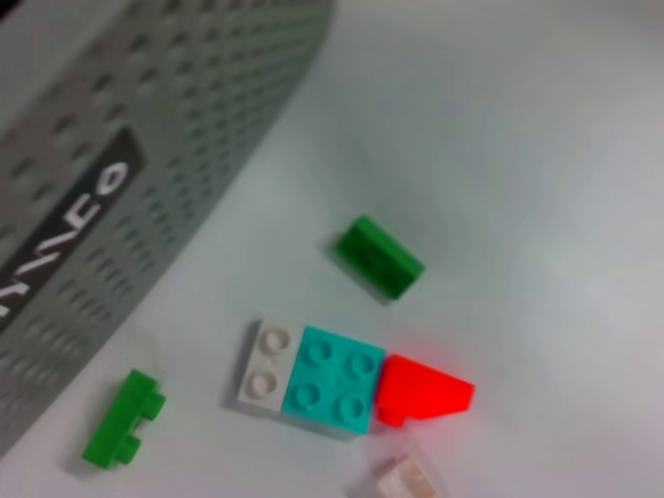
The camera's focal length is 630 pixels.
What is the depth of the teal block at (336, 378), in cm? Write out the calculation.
True size ≈ 3.1 cm
Endpoints: (324, 422), (348, 339)
Size in the image = √((348 − 324)² + (422 − 339)²) = 86 px
Depth = focal length × true size ÷ size in the image = 630 × 3.1 ÷ 86 = 22.7 cm
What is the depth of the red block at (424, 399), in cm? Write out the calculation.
True size ≈ 3.0 cm
Endpoints: (379, 385), (458, 411)
Size in the image = √((458 − 379)² + (411 − 385)²) = 83 px
Depth = focal length × true size ÷ size in the image = 630 × 3.0 ÷ 83 = 22.8 cm
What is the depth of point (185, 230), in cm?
22.1
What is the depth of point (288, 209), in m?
0.247
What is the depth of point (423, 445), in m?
0.228
